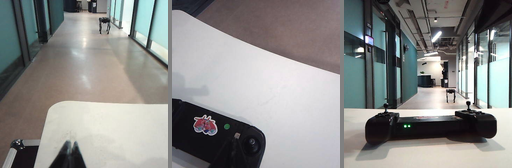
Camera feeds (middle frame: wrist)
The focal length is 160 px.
<question>Please work out how wide the red-and-white sticker at (205, 125) is.</question>
<answer>3.0cm</answer>
<question>Length of the red-and-white sticker at (205, 125) (longest side)?</question>
<answer>4.2cm</answer>
